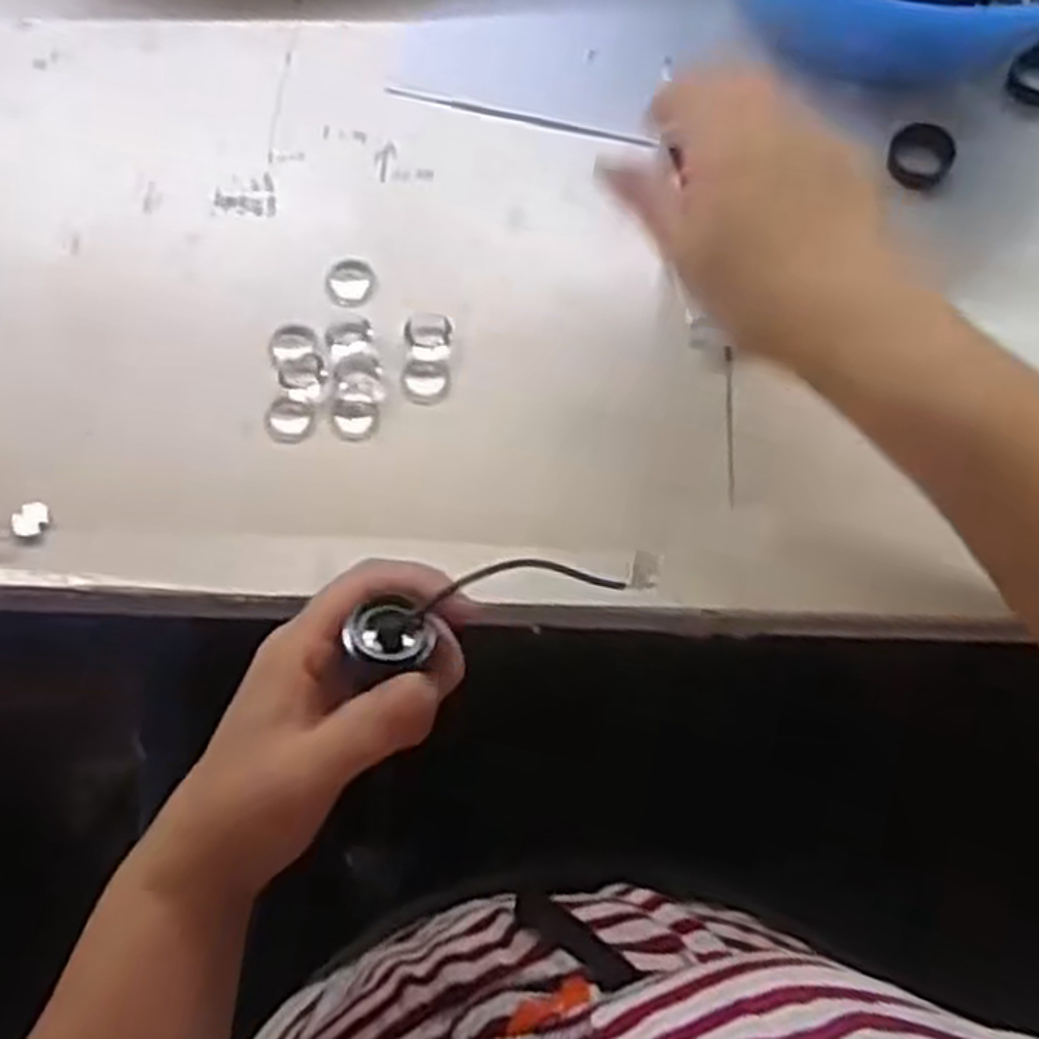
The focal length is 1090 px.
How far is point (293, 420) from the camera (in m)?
0.471
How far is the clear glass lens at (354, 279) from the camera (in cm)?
49.7
